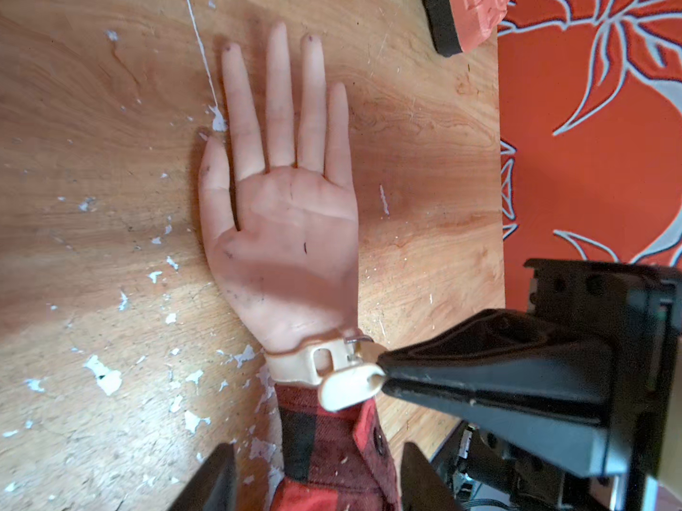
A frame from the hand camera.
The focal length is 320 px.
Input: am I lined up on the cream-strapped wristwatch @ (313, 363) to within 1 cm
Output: no
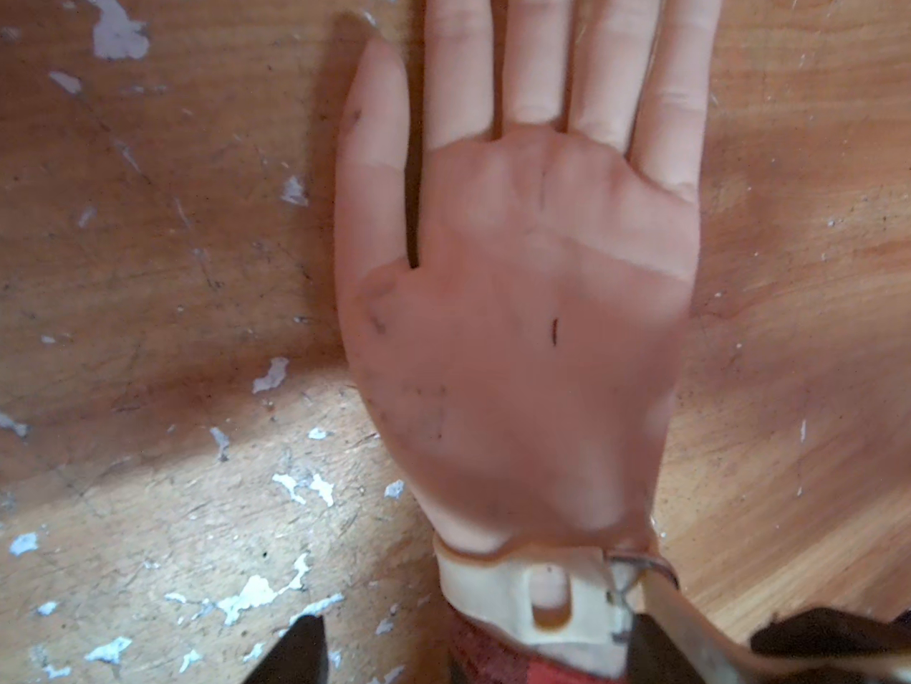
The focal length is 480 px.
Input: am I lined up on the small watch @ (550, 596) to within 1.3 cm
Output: no
